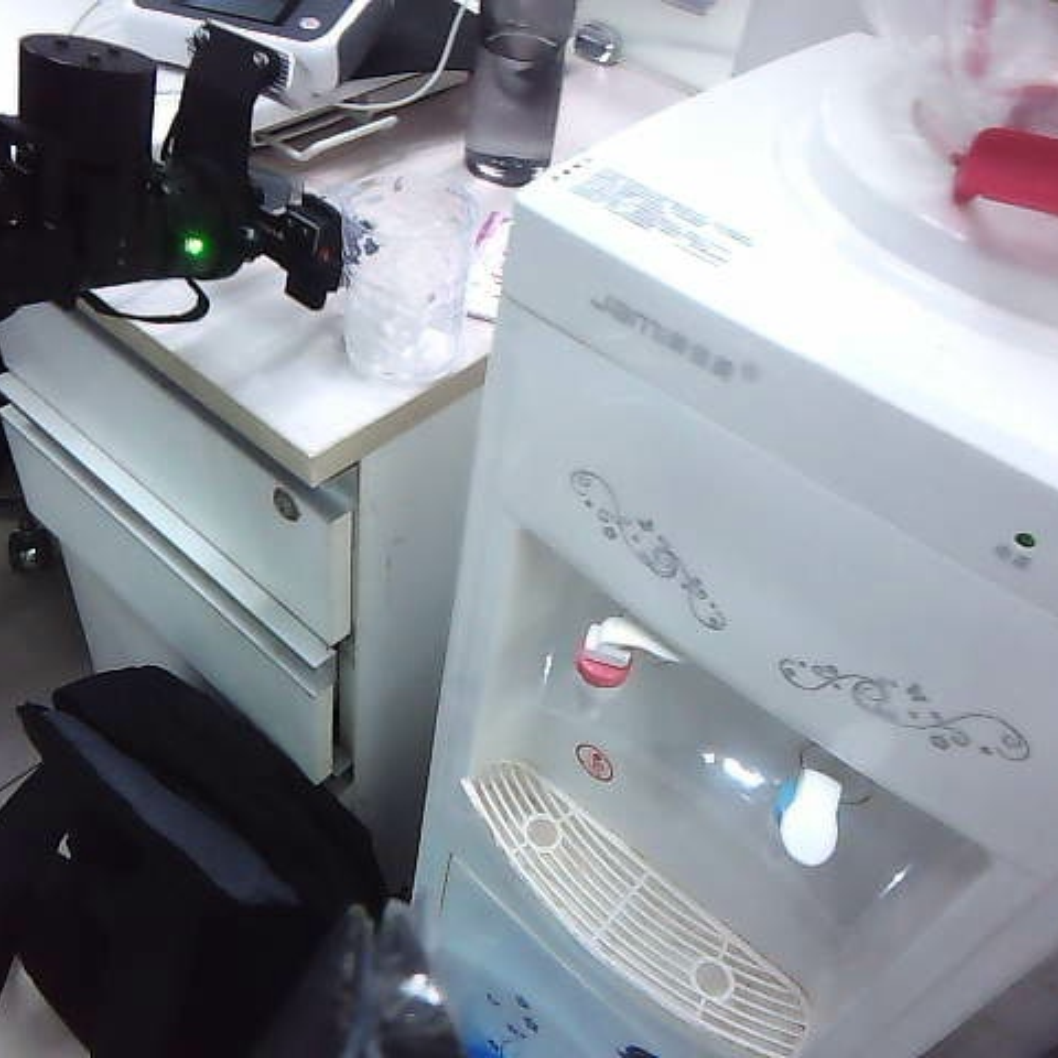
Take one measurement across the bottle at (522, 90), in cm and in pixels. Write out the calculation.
True size ≈ 7.1 cm
Endpoints: (469, 83), (561, 96)
Size in the image = sqrt((561 - 469)^2 + (96 - 83)^2) = 93 px
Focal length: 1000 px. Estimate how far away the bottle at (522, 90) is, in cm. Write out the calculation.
Distance = focal length * true size / size in the image = 1000 * 7.1 / 93 = 76.3 cm
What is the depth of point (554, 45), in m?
0.737
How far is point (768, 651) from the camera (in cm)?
38.6
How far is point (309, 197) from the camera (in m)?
0.563
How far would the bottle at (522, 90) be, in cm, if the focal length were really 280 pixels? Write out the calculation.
Distance = focal length * true size / size in the image = 280 * 7.1 / 93 = 21.4 cm
